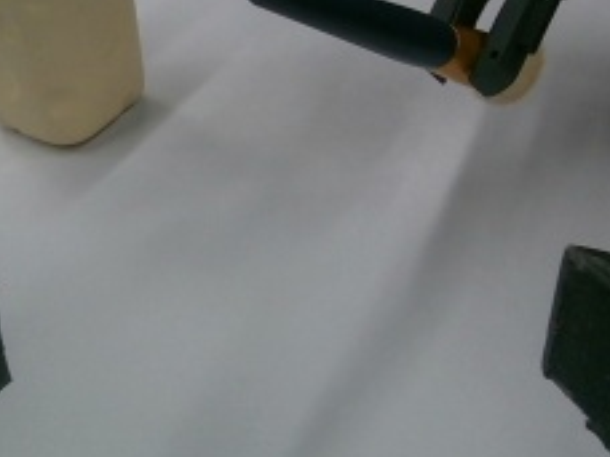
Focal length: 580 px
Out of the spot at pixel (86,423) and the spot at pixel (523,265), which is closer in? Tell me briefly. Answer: Going with the spot at pixel (86,423).
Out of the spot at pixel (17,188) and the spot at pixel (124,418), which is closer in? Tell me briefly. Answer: Going with the spot at pixel (124,418).
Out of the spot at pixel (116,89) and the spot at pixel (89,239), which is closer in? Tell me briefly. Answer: Going with the spot at pixel (89,239).
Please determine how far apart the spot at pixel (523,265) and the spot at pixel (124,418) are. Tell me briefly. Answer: Somewhere around 18.9 cm.
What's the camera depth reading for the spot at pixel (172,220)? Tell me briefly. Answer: The camera is 28.7 cm from the spot at pixel (172,220).
